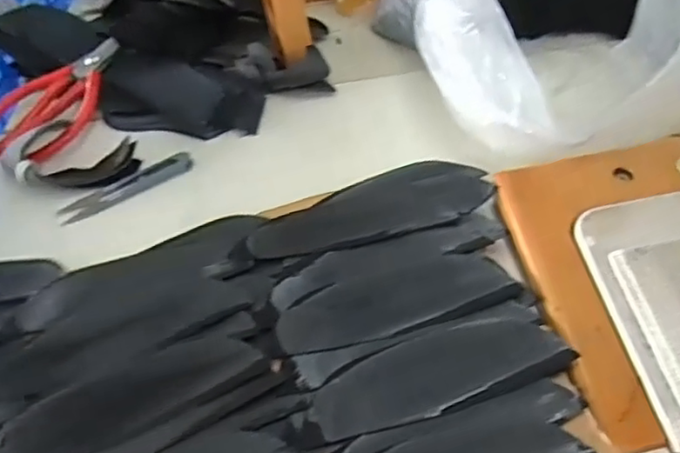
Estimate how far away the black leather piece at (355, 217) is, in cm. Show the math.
Endpoints: (245, 243), (490, 183)
Real size ≈ 17.6 cm
Size in pixels = √((490 - 245)² + (243 - 183)²) = 252 px
Focal length ≈ 630 px
Depth = focal length · real size / size in pixels = 630 · 17.6 / 252 = 44.0 cm
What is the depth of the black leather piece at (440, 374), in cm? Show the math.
Endpoints: (309, 419), (554, 333)
Real size ≈ 13.9 cm
Size in pixels = √((554 - 309)² + (419 - 333)²) = 260 px
Depth = focal length · real size / size in pixels = 630 · 13.9 / 260 = 33.7 cm
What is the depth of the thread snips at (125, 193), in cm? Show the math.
Endpoints: (59, 217), (191, 156)
Real size ≈ 11.2 cm
Size in pixels = √((191 - 59)² + (217 - 156)²) = 145 px
Depth = focal length · real size / size in pixels = 630 · 11.2 / 145 = 48.7 cm
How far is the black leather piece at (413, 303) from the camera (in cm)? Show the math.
Endpoints: (276, 335), (505, 271)
Real size ≈ 14.3 cm
Size in pixels = √((505 - 276)² + (335 - 271)²) = 238 px
Depth = focal length · real size / size in pixels = 630 · 14.3 / 238 = 37.9 cm
